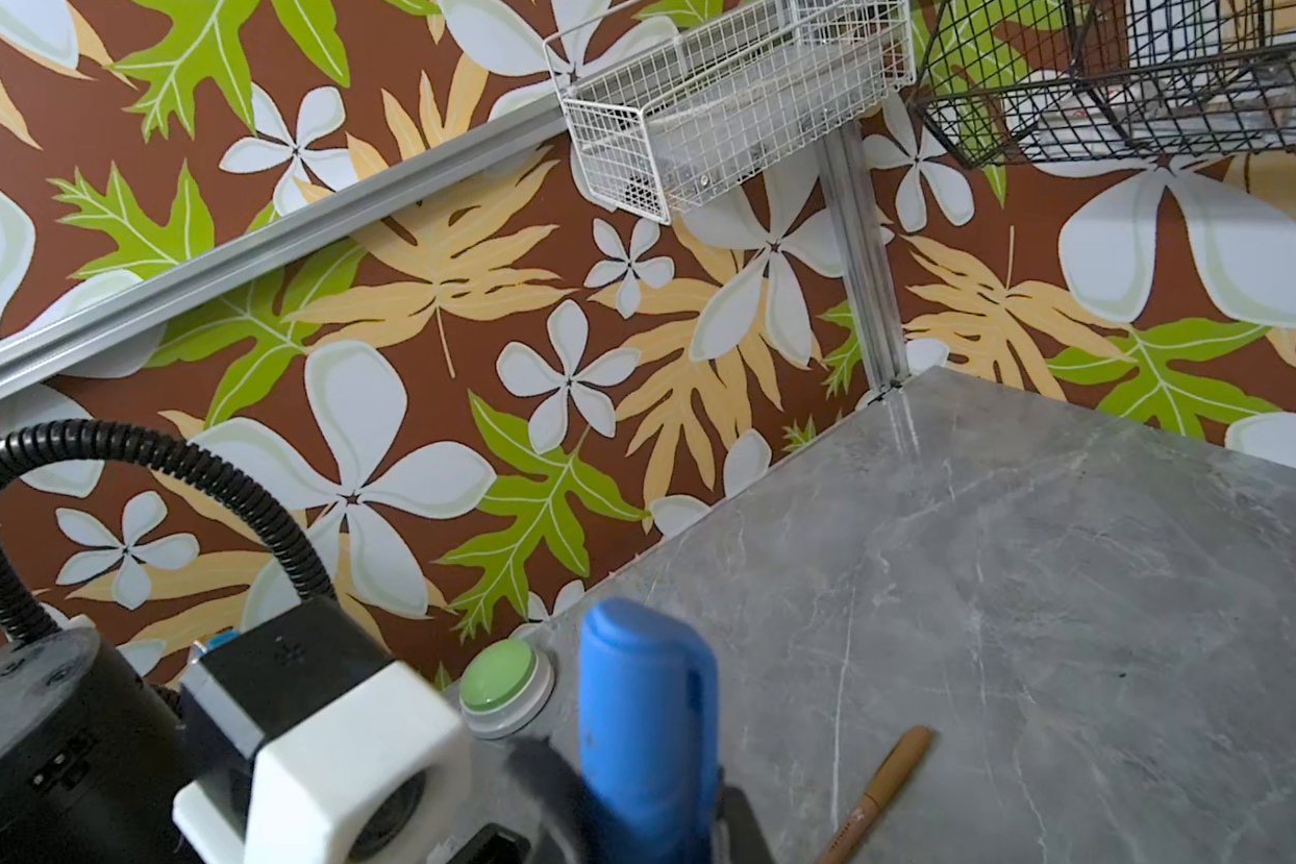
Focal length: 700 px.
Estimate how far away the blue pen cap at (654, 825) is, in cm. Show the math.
Actual size ≈ 1.5 cm
Opposite edges: (586, 827), (709, 824)
Size in the image = √((709 − 586)² + (827 − 824)²) = 123 px
Depth = focal length × actual size / size in the image = 700 × 1.5 / 123 = 8.5 cm
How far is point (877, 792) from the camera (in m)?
0.431
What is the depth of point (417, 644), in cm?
72.5
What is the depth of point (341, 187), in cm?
58.6
